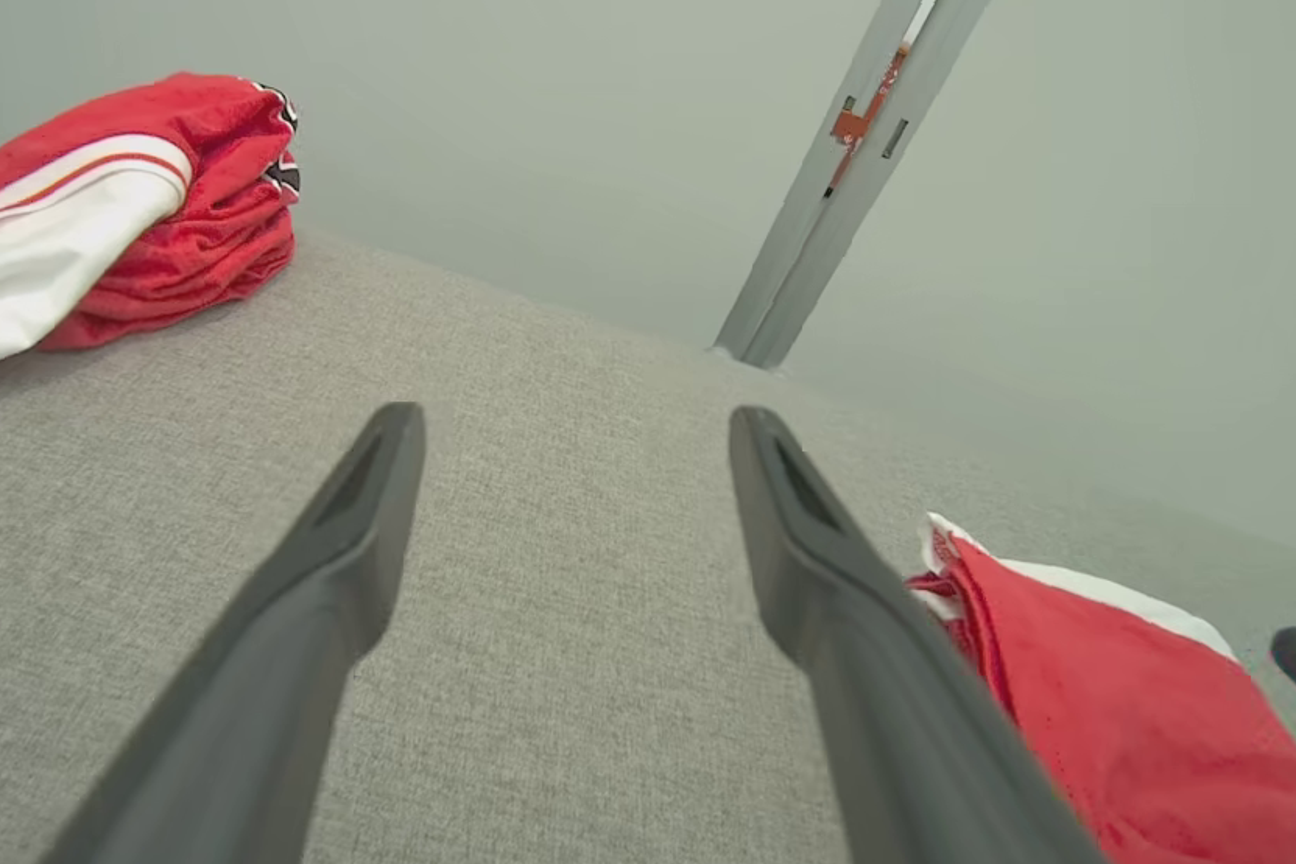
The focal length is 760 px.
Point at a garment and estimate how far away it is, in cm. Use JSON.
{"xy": [112, 224], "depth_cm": 27.3}
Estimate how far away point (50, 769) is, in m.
0.17
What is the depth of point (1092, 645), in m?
0.24
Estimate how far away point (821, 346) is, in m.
0.78
